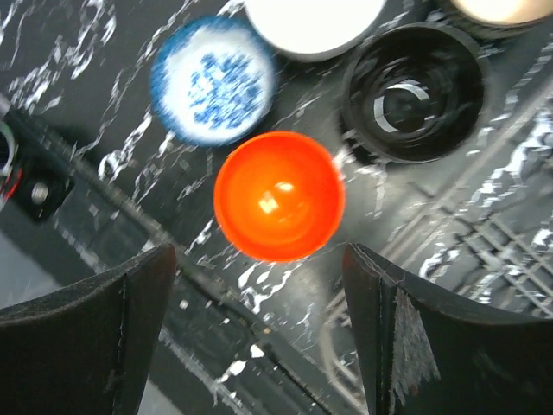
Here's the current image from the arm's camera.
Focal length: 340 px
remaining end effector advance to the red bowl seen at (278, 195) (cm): 13.6
